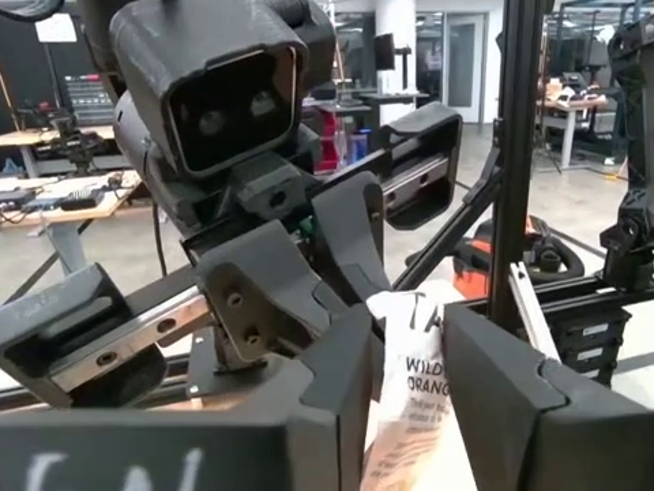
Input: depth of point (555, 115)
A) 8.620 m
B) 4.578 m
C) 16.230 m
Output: B)
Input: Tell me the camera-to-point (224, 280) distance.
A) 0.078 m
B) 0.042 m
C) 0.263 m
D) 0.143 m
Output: D)
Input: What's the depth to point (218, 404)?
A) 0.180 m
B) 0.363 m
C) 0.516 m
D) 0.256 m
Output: C)
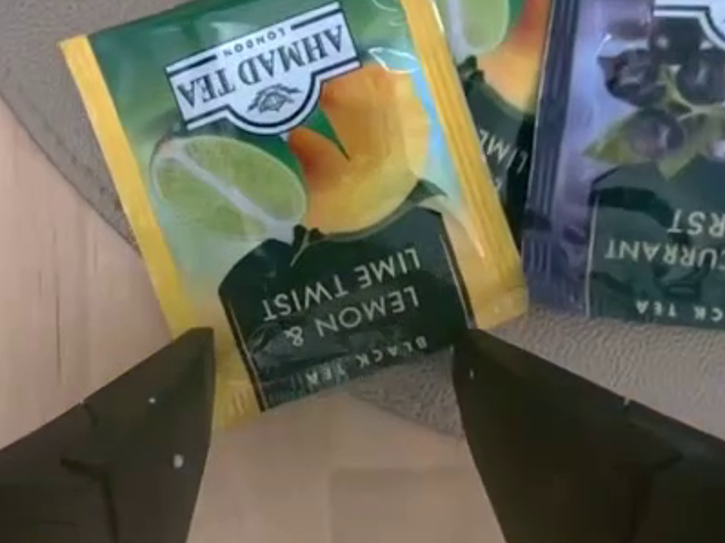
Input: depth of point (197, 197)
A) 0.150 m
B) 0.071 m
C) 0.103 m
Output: C)
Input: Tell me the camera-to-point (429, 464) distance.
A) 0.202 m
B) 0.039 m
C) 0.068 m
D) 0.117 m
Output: D)
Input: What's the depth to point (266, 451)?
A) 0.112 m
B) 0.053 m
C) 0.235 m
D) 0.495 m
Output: A)
